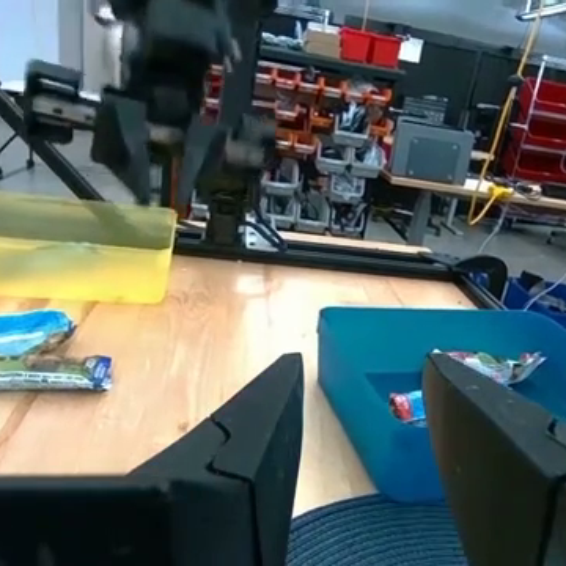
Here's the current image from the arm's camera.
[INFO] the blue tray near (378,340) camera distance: 503 mm
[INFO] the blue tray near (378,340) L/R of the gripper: right
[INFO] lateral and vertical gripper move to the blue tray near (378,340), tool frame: 48 mm to the right and 172 mm down
